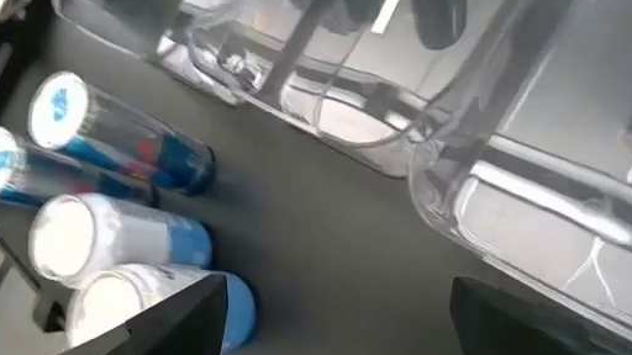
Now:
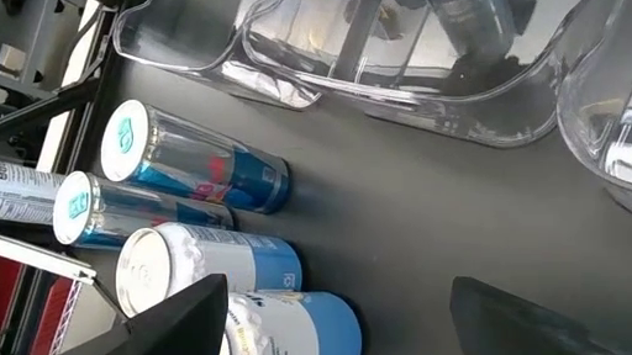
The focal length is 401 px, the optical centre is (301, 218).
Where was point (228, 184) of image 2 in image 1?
[154, 164]
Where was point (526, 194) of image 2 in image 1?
[399, 214]
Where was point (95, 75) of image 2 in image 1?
[19, 17]
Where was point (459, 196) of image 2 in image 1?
[350, 207]
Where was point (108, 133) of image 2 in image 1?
[41, 98]
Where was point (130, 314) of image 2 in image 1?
[44, 273]
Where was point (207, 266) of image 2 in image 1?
[127, 239]
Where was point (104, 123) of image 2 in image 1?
[19, 70]
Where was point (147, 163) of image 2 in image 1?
[78, 135]
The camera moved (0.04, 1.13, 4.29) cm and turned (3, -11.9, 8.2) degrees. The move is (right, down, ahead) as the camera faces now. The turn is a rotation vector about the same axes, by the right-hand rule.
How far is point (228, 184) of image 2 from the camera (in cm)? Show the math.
In image 1: (154, 164)
Lens distortion: small
Without the rotation = (154, 164) rotated by (-3, 11.9, -8.2) degrees = (239, 202)
Parallax in y = 202 − 184 = 18 px
Pixels from centre = 202 − 218 = -16 px
Depth = (focal length × move down − pixels from centre × move ahead) / parallax = (401 × 1.13 − (-16) × 4.29) / 18 = (453.13 − (-68.64)) / 18 = 521.77 / 18 = 29.0 cm
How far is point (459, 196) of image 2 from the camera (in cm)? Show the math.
In image 1: (350, 207)
Lens distortion: small
Without the rotation = (350, 207) rotated by (-3, 11.9, -8.2) degrees = (437, 215)
Parallax in x = 437 − 459 = -22 px
Pixels from centre = 437 − 301 = 136 px
Depth = (focal length × move right − pixels from centre × move ahead) / parallax = (401 × 0.04 − 136 × 4.29) / (-22) = (16.04 − 583.44) / (-22) = -567.4 / (-22) = 25.8 cm
